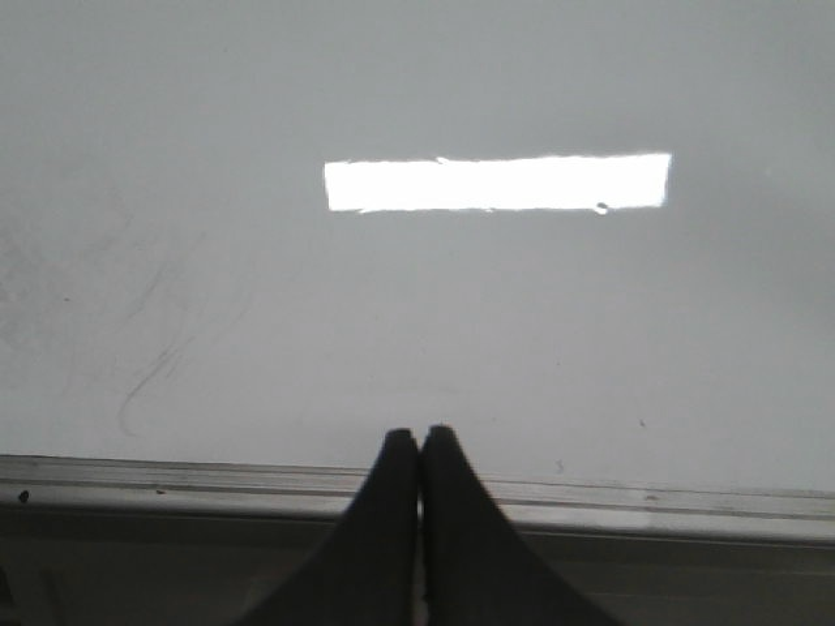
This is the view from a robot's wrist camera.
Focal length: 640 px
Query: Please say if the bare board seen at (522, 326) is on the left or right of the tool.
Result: Right
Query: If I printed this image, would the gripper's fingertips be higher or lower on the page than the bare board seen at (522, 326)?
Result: Lower
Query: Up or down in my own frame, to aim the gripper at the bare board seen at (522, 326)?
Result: Down
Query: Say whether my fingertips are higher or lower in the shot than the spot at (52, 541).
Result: Higher
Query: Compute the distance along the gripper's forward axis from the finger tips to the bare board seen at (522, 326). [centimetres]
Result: 16 cm
